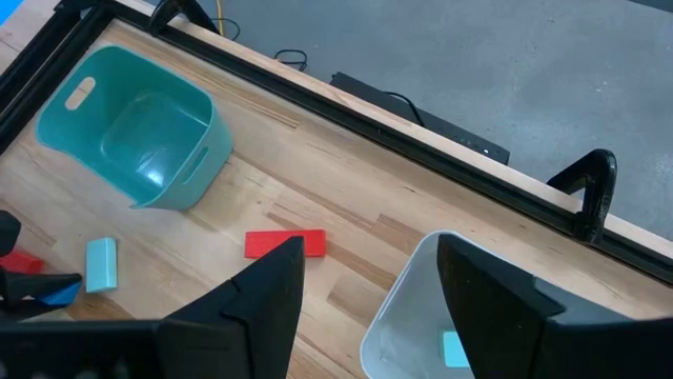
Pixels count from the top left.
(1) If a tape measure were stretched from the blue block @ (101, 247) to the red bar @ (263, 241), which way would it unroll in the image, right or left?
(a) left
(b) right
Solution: b
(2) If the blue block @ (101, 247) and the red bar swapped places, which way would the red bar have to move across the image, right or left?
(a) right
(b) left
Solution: b
